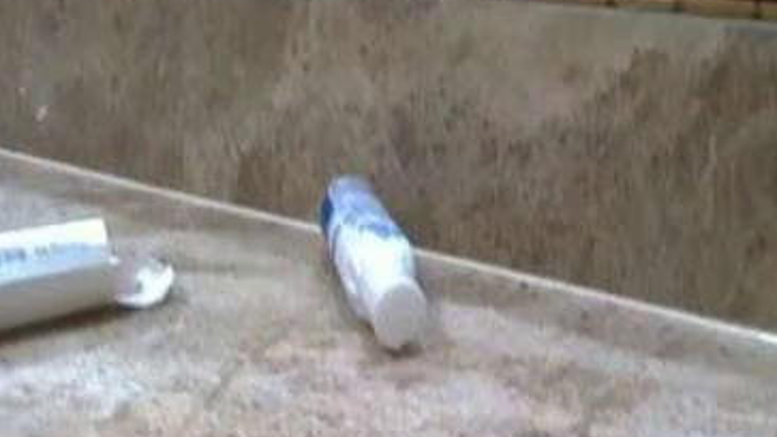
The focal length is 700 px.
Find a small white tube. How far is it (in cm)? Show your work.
Position in the image: (371, 249)
Opposite edges: (339, 275), (410, 247)
Span in pixels = √((410 − 339)² + (275 − 247)²) = 76 px
Real span ≈ 4.2 cm
Distance from the camera = focal length × real span / span in pixels = 700 × 4.2 / 76 = 38.7 cm
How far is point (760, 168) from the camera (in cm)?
36.0
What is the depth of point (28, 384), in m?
0.31
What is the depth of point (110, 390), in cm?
30.6
